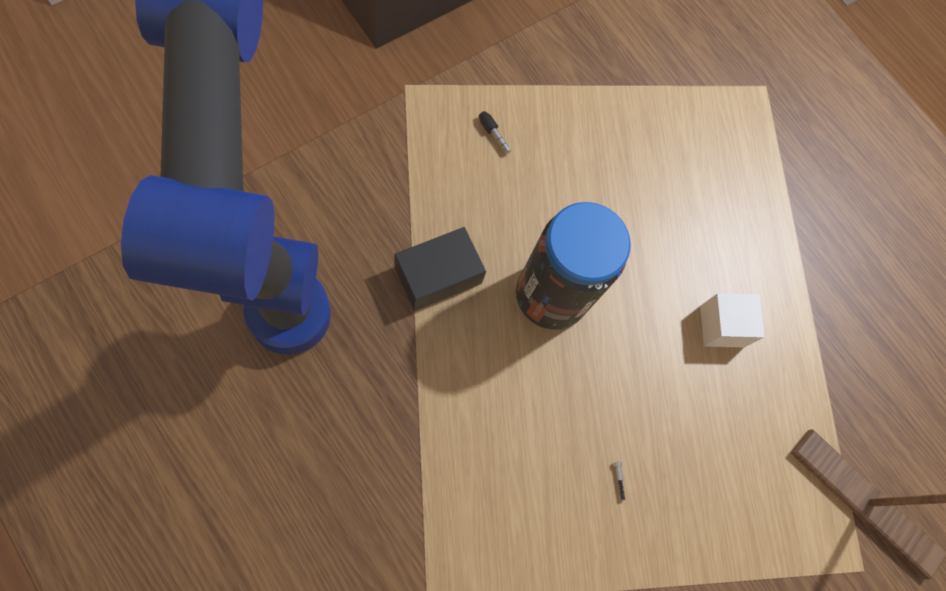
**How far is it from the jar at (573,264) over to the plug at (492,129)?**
~9.5 inches

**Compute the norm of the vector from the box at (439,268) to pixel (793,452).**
~14.6 inches

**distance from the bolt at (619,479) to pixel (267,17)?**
~62.4 inches

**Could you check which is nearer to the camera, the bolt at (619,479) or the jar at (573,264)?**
The jar

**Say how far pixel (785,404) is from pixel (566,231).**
~12.0 inches

